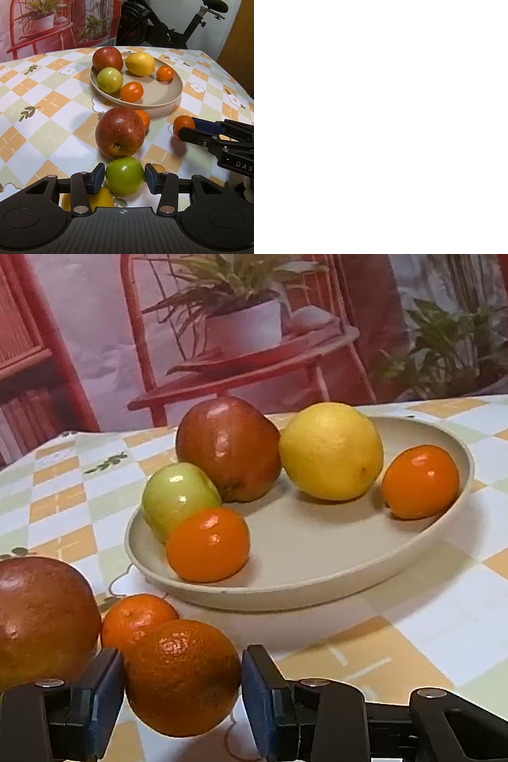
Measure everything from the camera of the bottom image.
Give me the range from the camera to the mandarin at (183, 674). From the viewpoint of this photo, the mandarin at (183, 674) is 13.5 cm away.
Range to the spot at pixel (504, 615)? From where the picture was taken, the spot at pixel (504, 615) is about 19.9 cm away.
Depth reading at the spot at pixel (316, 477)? Relative to the camera, the spot at pixel (316, 477) sits at a depth of 29.4 cm.
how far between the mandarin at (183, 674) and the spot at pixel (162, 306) In the real scene, the mandarin at (183, 674) and the spot at pixel (162, 306) are separated by 86.7 cm, point to point.
